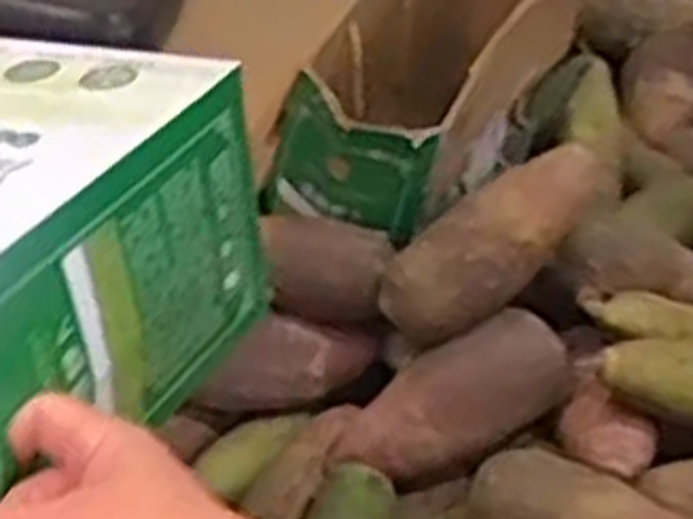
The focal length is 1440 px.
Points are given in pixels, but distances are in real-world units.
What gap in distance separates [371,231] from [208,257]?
1.288ft

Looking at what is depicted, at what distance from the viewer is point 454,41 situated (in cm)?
136.4

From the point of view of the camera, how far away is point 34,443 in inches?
21.19

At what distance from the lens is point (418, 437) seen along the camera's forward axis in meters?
0.99

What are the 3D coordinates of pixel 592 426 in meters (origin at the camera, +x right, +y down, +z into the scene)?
(0.161, 0.111, 0.986)

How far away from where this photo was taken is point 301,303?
1060 millimetres

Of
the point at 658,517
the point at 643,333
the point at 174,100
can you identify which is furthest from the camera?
the point at 643,333

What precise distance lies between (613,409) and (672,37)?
719mm

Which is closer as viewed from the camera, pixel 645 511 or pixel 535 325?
pixel 645 511

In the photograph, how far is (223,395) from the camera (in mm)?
1073

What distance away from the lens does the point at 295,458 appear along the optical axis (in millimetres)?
1044

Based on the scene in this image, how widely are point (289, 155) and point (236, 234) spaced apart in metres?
0.38

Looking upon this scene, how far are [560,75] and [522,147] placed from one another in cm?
9.0

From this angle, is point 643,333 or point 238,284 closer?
point 238,284

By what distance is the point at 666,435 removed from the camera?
1.01 meters

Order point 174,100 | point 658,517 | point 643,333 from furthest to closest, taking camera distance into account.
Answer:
point 643,333 → point 658,517 → point 174,100

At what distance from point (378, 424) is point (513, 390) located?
0.318 feet

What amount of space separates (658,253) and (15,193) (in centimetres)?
64.2

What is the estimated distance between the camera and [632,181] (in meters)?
1.30

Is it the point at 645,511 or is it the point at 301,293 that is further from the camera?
the point at 301,293

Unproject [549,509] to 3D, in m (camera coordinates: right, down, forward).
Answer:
(0.126, 0.157, 0.932)

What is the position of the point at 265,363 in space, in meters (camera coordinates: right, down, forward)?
(-0.059, 0.076, 1.061)

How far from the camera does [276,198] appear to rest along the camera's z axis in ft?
3.62
